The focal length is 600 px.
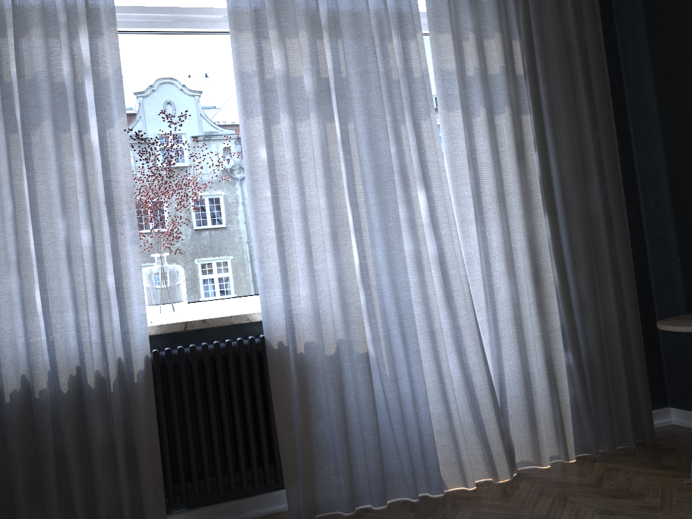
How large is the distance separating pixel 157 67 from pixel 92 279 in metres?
1.08

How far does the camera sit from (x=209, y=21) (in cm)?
278

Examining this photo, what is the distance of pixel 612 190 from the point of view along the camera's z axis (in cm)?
285

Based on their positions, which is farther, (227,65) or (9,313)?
(227,65)

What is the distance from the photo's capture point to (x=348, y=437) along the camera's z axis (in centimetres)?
243

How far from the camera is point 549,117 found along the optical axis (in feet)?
9.29

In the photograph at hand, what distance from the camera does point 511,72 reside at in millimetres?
2748

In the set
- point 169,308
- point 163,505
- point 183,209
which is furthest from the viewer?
point 183,209

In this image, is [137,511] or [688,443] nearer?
[137,511]

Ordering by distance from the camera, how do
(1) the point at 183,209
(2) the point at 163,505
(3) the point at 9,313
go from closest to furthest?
1. (3) the point at 9,313
2. (2) the point at 163,505
3. (1) the point at 183,209

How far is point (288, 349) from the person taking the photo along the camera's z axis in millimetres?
2402

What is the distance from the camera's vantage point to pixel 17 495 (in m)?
2.06

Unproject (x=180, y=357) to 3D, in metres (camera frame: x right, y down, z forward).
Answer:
(-0.64, 0.34, 2.30)

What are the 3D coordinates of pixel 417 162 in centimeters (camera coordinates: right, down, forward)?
(31, -46, 260)

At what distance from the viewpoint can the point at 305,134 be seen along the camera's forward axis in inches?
96.2

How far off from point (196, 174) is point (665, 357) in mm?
2514

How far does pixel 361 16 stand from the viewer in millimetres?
2544

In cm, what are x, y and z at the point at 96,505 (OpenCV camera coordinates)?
(-89, 84, 213)

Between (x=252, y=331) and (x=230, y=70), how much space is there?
123 centimetres

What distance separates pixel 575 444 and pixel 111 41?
261 cm

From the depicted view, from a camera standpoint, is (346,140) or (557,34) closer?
(346,140)

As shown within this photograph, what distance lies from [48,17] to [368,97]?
1250mm

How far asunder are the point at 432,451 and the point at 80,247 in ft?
5.19
